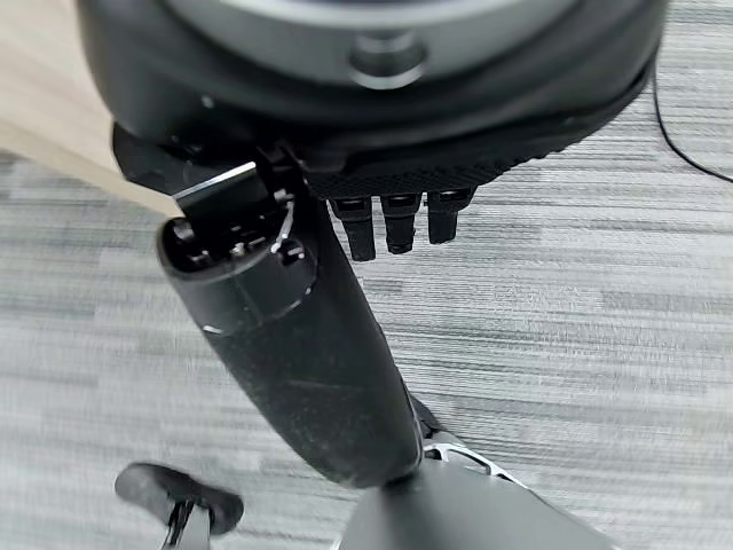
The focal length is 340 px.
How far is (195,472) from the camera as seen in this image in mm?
616

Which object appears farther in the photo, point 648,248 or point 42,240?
point 42,240

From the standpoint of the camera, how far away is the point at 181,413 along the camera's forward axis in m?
0.62

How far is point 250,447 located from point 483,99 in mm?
668

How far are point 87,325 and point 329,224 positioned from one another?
2.542ft

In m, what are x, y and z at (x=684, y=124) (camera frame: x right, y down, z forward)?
(0.510, -0.257, 0.549)

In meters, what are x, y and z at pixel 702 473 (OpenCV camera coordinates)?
(0.515, 0.285, 0.519)

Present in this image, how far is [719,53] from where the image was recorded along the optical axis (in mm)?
543

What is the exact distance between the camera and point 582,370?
0.55 meters

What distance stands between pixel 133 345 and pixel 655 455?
2.917 ft

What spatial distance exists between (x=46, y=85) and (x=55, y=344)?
73.7 cm

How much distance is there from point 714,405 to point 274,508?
717 millimetres

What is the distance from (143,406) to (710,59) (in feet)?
3.69

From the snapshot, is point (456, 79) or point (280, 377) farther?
point (280, 377)

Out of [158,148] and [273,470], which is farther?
[273,470]

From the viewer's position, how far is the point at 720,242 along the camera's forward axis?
535 mm

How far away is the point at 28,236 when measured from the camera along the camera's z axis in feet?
2.25

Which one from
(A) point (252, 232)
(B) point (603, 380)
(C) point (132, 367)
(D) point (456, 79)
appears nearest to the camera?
(D) point (456, 79)

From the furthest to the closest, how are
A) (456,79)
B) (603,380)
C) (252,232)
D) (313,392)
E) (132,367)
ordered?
1. (132,367)
2. (603,380)
3. (313,392)
4. (252,232)
5. (456,79)

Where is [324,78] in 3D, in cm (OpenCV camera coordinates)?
(-0.5, -2.8, 4.7)

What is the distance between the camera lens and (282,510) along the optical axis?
23.35 inches

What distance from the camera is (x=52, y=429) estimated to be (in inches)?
26.06

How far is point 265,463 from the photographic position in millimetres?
600
